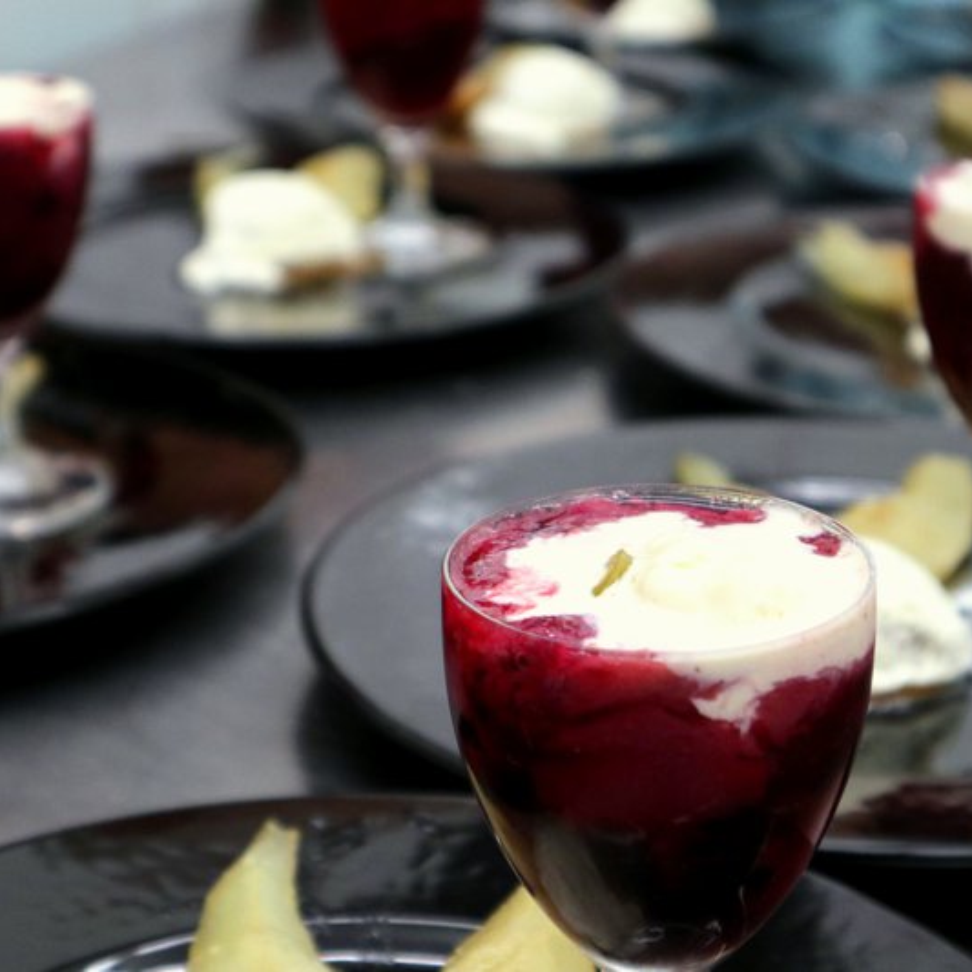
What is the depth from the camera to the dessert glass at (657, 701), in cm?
70.5
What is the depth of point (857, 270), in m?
1.193
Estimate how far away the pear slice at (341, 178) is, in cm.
132.6
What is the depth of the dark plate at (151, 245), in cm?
123.4
